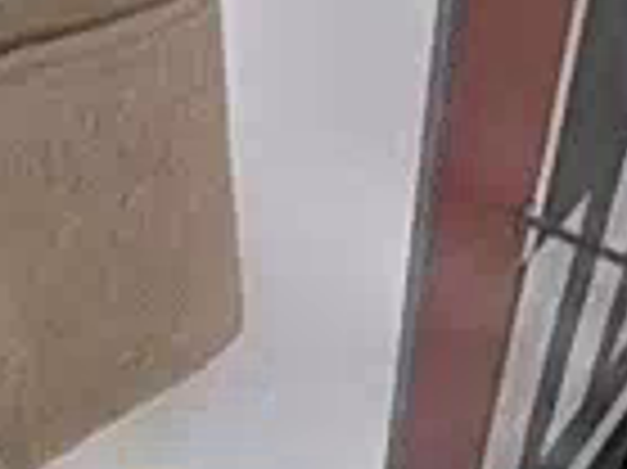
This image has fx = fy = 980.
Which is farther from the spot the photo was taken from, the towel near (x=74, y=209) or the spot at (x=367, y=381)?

spot at (x=367, y=381)

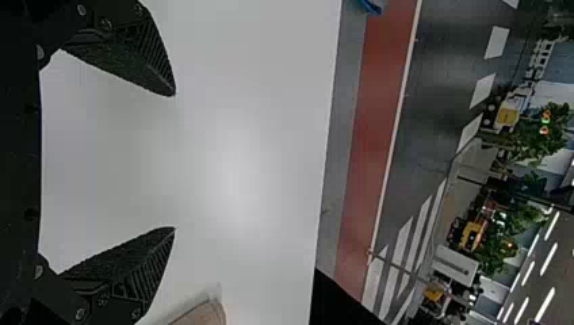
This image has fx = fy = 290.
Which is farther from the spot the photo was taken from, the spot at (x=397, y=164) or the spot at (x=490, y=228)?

spot at (x=490, y=228)

